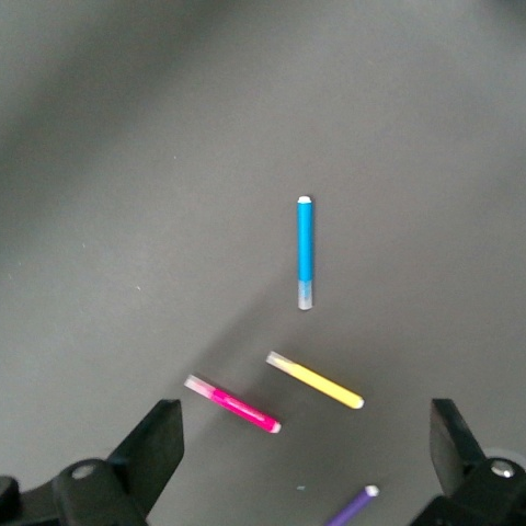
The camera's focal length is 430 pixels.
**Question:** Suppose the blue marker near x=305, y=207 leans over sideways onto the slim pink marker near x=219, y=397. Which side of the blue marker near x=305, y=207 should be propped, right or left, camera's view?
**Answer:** Left

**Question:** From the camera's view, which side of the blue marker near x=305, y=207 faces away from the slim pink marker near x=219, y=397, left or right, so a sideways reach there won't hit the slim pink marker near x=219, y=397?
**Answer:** Right

